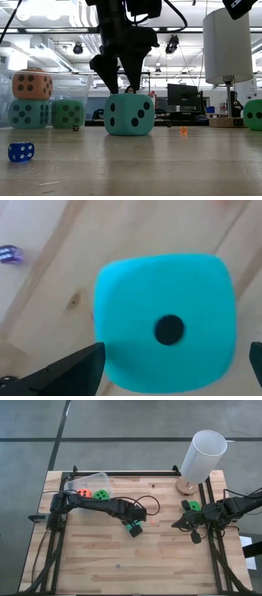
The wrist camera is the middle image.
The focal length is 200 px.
Prompt: Determine the displacement, expressed in the gripper frame, that brings the fingertips to the die at (176, 350). (in cm) Answer in JSON. Use signs: + is right and down and forward.
Response: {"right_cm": -0.2, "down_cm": 0.2, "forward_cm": 0.2}

